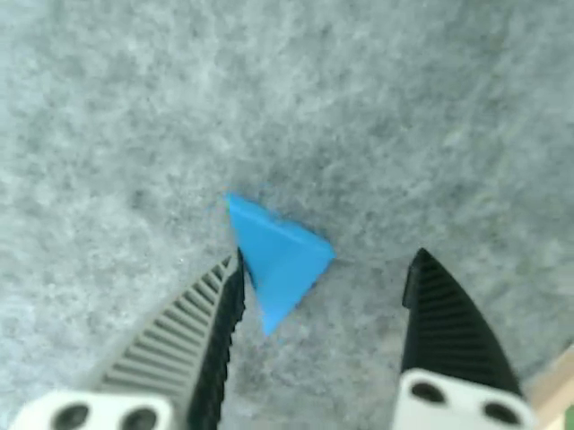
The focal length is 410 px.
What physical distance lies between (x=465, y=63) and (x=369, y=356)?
93mm

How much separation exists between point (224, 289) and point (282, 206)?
0.03 meters

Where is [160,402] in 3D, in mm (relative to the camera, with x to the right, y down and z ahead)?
(-20, 33, 70)

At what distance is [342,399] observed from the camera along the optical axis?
14.5 centimetres

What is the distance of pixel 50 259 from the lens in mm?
118

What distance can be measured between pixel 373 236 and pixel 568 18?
0.227 ft

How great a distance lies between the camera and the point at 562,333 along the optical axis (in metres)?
0.13

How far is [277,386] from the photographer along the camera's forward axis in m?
0.14

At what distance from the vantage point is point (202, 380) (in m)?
0.08

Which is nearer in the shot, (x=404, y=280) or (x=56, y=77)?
(x=56, y=77)

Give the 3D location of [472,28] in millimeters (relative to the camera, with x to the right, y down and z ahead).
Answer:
(45, -42, 96)

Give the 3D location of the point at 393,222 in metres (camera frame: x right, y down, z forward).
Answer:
(0.033, 0.004, 0.115)

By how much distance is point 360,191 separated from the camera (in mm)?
111

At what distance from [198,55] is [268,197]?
0.04 meters

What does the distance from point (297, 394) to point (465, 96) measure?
0.359ft

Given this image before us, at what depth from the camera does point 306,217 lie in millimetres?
114

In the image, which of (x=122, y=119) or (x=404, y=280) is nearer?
(x=122, y=119)

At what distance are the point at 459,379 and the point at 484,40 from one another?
7.6 cm

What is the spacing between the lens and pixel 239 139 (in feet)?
0.34

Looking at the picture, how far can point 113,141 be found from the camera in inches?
4.11

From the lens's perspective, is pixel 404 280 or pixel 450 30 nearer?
pixel 450 30
